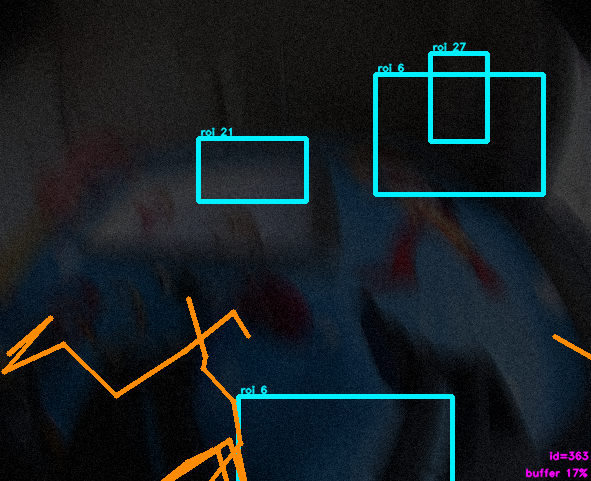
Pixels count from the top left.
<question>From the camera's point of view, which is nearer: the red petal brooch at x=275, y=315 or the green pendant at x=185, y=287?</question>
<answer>red petal brooch</answer>
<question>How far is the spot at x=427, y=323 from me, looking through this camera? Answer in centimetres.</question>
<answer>13.2</answer>
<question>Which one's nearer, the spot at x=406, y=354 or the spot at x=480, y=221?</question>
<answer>spot at x=406, y=354</answer>
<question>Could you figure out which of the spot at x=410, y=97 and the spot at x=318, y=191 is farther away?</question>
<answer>spot at x=410, y=97</answer>
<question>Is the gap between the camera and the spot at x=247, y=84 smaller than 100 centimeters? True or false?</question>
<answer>true</answer>
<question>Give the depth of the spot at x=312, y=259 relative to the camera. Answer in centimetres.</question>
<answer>15.5</answer>
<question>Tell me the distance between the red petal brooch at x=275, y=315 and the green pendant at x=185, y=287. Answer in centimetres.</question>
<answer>8.3</answer>
